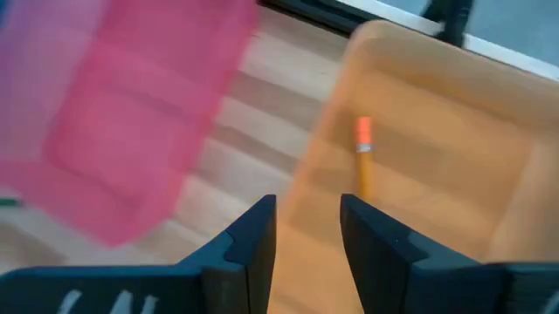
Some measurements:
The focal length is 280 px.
The distance separating the orange pencil at (364,166) and point (256,86) is roughly 12.8 centimetres.
The estimated distance from point (348,37) to point (478,99) is 12.7 centimetres.
The orange pencil at (364,166) has a depth from the camera of 25.5 centimetres.
The depth of point (451,163) is 25.1 centimetres.
Relative to the camera, point (362,146) sits at a depth of 25.3 centimetres.
The distance between the lens and point (541,230) is 23.9 centimetres.
Judging by eye, point (233,161) is 27.7 centimetres from the camera.
